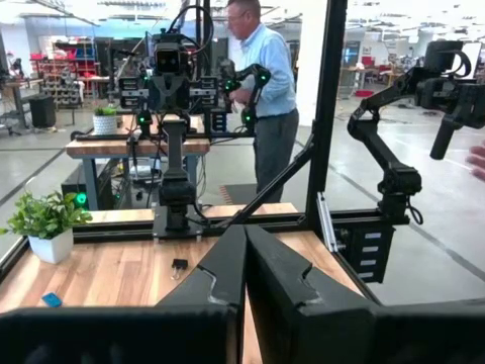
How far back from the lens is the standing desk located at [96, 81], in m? approximately 4.788 m
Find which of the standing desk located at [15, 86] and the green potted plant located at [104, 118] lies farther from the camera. the standing desk
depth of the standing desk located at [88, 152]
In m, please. approximately 1.682 m
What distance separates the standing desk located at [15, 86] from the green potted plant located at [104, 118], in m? approximately 3.754 m
